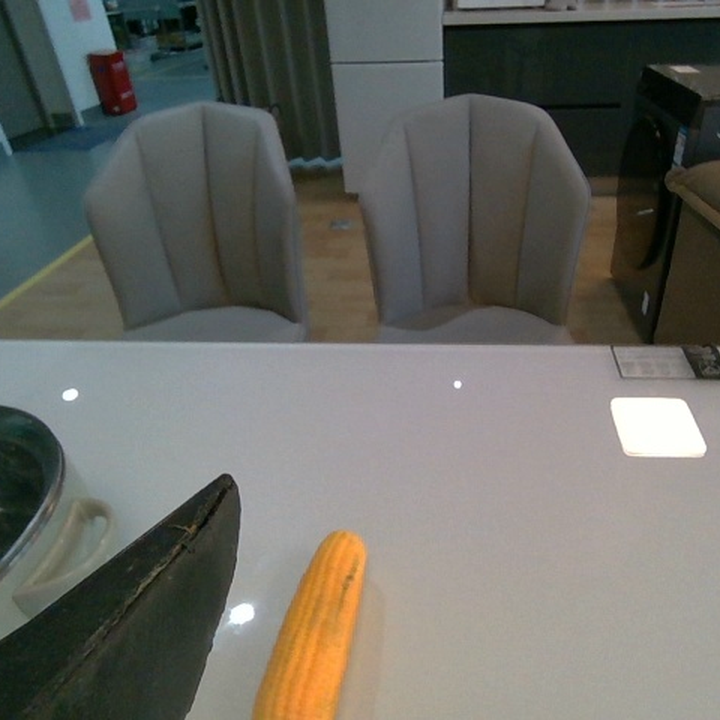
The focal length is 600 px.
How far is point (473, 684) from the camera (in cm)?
41.4
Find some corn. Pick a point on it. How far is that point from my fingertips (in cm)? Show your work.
Where the fingertips would meet: pixel (482, 501), depth ≈ 10.0 cm
Corn: pixel (317, 632), depth ≈ 38.0 cm
Ahead = object depth - fingertip depth = 38.0 - 10.0 = 28.0 cm
Right of the fingertips ≈ -8.3 cm
Down from the fingertips ≈ 14.7 cm
Distance = √(ahead² + right² + down²) = √(28.0² + (-8.3)² + 14.7²) = 32.7 cm
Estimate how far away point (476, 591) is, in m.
0.48
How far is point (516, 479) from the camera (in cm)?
59.7
